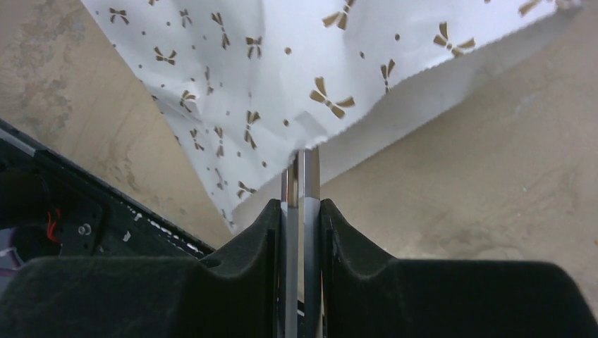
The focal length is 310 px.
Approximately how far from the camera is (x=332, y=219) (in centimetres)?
11.3

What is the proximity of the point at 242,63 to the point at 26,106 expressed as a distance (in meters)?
0.392

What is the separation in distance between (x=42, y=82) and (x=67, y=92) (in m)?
0.042

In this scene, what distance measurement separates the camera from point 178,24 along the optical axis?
0.606 feet

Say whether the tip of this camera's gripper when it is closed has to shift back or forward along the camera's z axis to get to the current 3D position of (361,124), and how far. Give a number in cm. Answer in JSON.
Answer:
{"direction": "forward", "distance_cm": 10.4}

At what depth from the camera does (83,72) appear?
338mm

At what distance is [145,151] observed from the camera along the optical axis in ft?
1.059

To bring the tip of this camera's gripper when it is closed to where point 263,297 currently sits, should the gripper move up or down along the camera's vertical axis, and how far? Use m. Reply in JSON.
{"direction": "down", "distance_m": 0.020}

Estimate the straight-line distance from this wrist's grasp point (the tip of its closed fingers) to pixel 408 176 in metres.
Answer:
0.130

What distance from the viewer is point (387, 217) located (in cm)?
25.5

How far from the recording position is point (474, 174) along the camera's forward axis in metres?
0.232

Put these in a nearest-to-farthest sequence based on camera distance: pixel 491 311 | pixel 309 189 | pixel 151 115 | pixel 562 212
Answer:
pixel 491 311, pixel 309 189, pixel 562 212, pixel 151 115

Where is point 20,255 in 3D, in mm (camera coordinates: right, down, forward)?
(-364, 105, 384)

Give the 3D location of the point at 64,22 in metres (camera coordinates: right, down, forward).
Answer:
(-0.271, -0.170, 0.339)

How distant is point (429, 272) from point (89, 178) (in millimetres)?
412

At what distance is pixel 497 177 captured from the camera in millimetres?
228

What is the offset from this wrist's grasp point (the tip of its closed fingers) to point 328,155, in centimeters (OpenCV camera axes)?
(2.2, -3.1, 11.5)

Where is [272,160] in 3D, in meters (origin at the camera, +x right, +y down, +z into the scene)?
(-0.014, -0.006, 0.137)

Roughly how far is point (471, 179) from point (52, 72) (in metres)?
0.457

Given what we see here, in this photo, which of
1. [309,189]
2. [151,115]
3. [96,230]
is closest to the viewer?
[309,189]

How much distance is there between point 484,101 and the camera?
22.5cm

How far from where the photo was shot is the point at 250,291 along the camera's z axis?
0.223 ft

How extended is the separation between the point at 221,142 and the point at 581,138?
243 mm

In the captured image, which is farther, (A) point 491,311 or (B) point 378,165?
(B) point 378,165

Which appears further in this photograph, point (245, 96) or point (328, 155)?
point (328, 155)

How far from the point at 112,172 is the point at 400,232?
0.312 m
